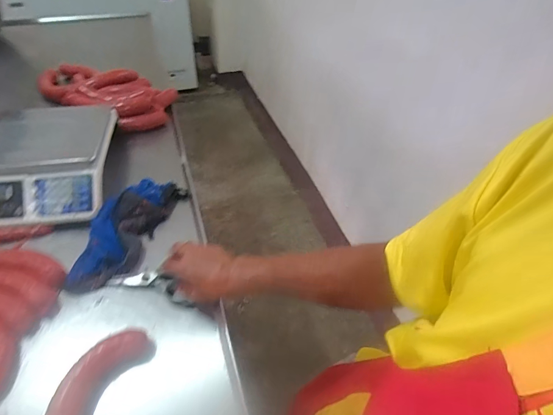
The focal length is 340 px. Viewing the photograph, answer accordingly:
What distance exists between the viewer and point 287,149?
1.957m

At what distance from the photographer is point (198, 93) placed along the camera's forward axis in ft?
7.877

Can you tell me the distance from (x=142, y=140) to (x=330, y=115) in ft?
2.502

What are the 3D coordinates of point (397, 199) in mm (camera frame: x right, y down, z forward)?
(482, -31, 1391)

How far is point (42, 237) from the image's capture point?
627 millimetres

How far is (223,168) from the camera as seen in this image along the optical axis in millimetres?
2027

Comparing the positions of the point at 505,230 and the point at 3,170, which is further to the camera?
the point at 3,170

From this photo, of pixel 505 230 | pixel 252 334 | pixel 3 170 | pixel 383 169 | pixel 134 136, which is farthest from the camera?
pixel 383 169

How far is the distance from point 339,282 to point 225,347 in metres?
0.202

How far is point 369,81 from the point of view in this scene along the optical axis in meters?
1.169

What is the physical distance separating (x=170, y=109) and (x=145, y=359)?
69.5cm

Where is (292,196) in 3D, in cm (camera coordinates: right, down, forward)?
(8.2, -6.1, 183.9)

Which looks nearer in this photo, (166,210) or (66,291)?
(66,291)

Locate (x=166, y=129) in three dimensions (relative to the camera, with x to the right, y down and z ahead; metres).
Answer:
(-0.310, -0.221, 0.934)

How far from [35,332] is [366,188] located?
1216mm

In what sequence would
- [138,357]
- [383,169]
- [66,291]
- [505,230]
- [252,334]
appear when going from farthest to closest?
[383,169]
[252,334]
[66,291]
[138,357]
[505,230]

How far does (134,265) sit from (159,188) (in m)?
0.178

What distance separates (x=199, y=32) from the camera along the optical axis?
8.455 feet

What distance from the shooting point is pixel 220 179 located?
196.5 cm

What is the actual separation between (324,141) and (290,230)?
47.8cm

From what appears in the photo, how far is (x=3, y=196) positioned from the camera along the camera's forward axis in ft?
2.017

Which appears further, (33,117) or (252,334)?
(252,334)

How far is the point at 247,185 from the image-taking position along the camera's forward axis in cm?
180.5
